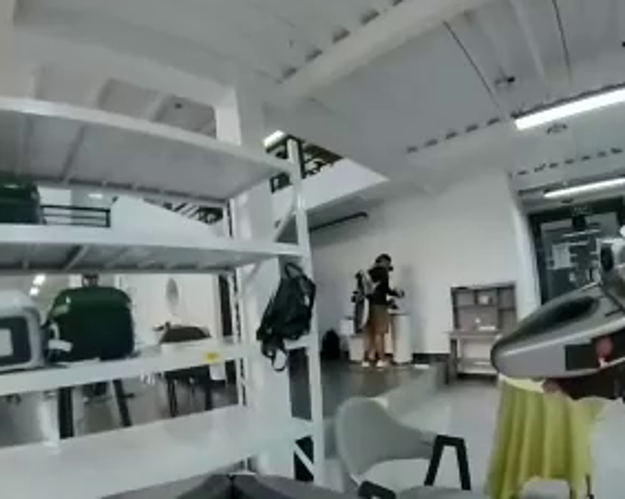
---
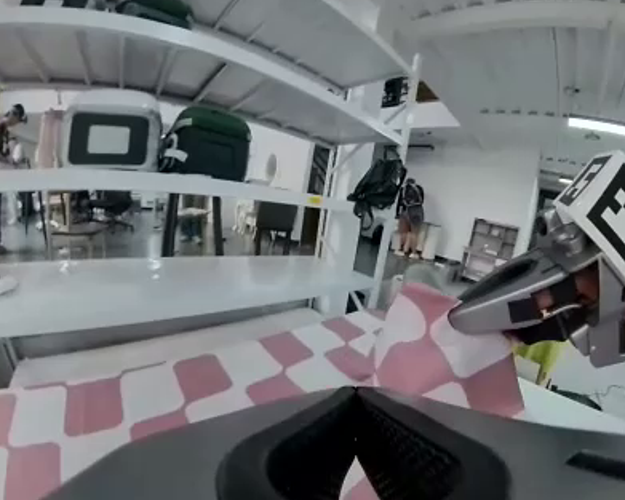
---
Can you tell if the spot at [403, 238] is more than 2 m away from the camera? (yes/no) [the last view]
Yes.
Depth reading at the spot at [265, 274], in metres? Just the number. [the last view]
1.2
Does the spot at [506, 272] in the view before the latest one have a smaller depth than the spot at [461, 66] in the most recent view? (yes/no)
No.
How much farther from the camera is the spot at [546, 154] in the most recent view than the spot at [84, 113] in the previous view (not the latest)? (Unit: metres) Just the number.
2.1
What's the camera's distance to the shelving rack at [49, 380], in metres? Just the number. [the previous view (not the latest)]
0.7
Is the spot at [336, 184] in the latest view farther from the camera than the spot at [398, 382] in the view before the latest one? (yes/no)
No.
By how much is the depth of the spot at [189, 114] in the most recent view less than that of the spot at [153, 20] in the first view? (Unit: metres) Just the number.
0.9
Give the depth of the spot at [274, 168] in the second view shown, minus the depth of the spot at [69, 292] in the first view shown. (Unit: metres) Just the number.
3.2
